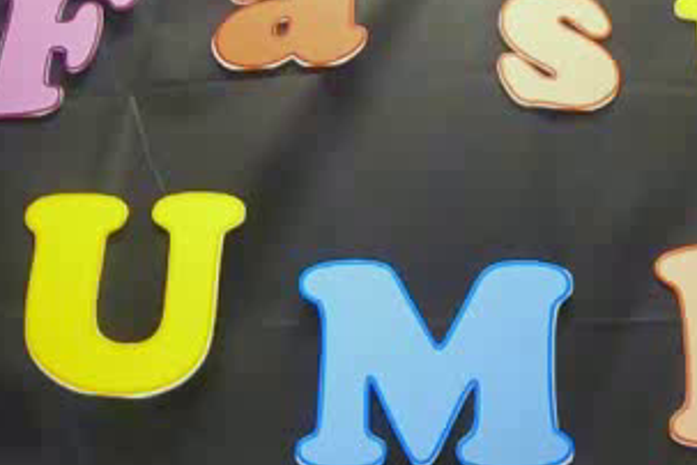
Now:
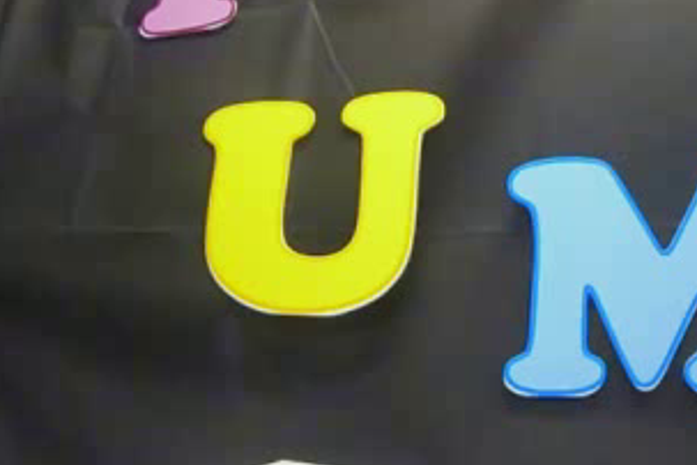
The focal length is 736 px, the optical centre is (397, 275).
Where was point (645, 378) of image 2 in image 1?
[421, 456]
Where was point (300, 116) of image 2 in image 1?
[114, 210]
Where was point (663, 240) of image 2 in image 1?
[438, 336]
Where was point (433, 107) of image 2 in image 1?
[235, 209]
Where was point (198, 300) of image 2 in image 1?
[18, 376]
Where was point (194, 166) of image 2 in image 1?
[15, 251]
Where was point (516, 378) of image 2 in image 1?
[306, 455]
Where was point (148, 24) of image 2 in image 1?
out of view
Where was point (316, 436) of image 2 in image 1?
out of view
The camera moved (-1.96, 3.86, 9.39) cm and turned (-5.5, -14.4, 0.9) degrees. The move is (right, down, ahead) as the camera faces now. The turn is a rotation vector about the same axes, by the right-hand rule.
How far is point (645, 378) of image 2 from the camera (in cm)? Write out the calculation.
Match in image 1: (421, 456)
Lens distortion: too large to triangulate
Depth ≈ 76.2 cm
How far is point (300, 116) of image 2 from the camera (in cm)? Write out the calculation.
Match in image 1: (114, 210)
Lens distortion: too large to triangulate
Depth ≈ 96.2 cm
